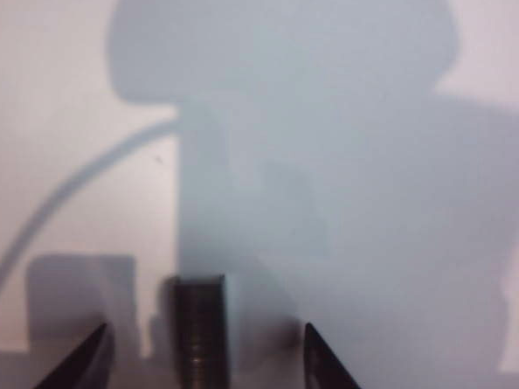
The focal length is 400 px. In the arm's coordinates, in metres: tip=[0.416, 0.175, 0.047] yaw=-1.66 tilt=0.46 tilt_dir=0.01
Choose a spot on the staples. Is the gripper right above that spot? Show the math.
Staples: pixel (200, 331)
Going straight down, the gripper lands at: (209, 326)
Error right in the image ≈ -0.003 m
Error up in the image ≈ -0.001 m
Image right, in the arm's axes = (cos(yaw), sin(yaw)) = (cos(-1.66), sin(-1.66)) = (-0.089, -0.996)
Image up, in the arm's axes = (-sin(yaw), cos(yaw)) = (0.996, -0.089)
Move = error right × image right + error up × image up = -0.003 × (-0.089, -0.996) + (-0.001) × (0.996, -0.089) = (-0.001, 0.003) m
New position = tip + move = (0.416, 0.175) + (-0.001, 0.003) = (0.415, 0.178) m
Distance to move = √((-0.001)² + 0.003²) = 0.003 m
Lined up (within 0.02 m)? 0.003 < 0.02, so yes
